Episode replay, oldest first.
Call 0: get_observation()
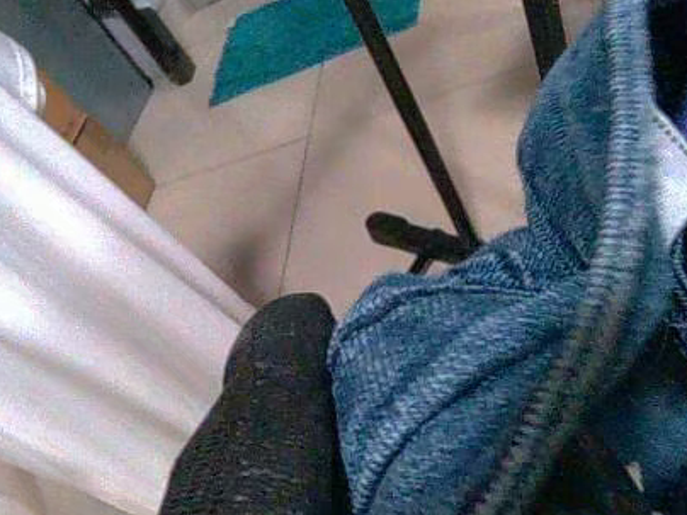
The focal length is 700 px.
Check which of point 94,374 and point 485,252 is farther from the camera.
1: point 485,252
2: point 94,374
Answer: 2
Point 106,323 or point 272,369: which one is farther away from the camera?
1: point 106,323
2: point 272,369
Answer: 1
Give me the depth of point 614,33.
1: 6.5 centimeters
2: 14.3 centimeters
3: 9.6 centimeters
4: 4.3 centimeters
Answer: 1
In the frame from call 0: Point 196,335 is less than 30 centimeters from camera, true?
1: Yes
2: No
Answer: 2
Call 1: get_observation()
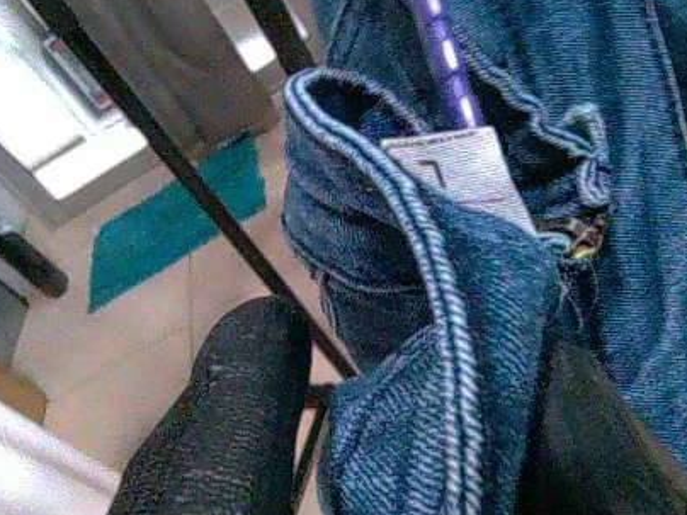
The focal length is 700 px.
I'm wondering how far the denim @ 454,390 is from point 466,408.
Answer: 0.2 centimeters
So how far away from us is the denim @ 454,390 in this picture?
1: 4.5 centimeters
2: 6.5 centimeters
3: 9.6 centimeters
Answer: 2
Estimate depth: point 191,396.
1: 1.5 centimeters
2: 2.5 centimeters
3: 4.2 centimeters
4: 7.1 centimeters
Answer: 4
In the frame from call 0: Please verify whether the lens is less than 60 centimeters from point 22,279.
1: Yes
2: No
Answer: 1
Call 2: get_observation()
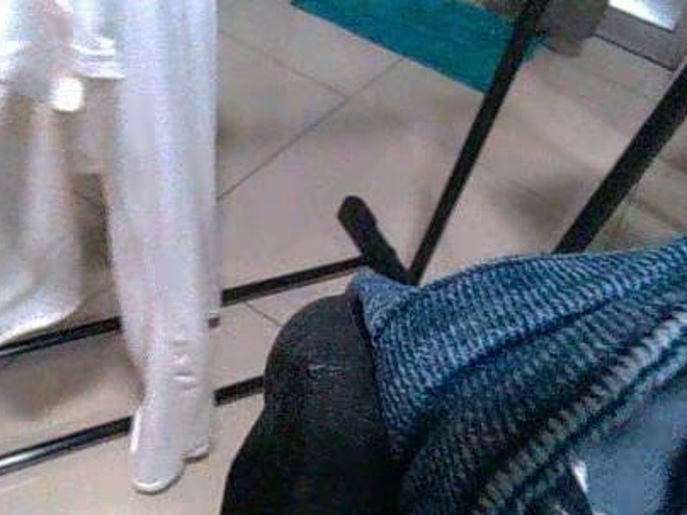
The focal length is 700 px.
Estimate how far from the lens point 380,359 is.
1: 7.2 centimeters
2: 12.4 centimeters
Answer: 1
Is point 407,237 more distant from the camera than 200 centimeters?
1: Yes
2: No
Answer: 2
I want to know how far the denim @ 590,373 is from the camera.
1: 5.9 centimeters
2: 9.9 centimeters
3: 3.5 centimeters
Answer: 1
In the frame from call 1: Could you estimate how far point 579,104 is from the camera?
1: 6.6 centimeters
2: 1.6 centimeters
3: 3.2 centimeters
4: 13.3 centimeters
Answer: 4
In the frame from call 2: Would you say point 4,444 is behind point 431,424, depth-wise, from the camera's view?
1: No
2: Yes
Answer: 2
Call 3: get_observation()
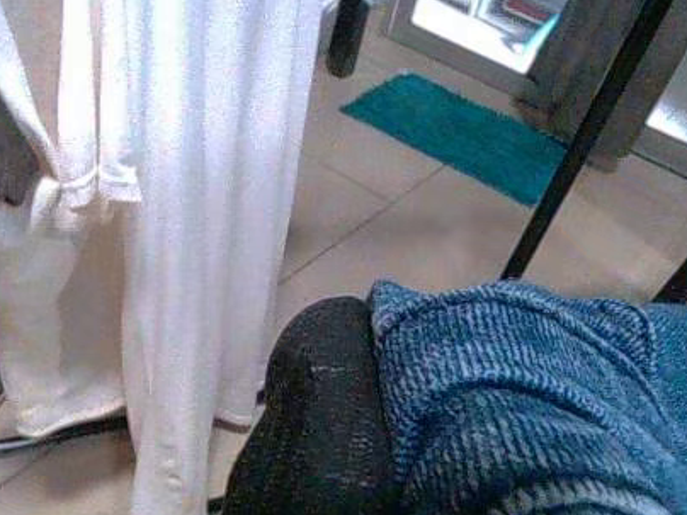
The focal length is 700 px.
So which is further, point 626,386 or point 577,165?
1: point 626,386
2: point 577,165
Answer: 2
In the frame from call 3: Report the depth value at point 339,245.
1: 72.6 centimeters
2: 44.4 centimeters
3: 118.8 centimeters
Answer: 3
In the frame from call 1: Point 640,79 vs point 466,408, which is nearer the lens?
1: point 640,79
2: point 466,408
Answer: 2
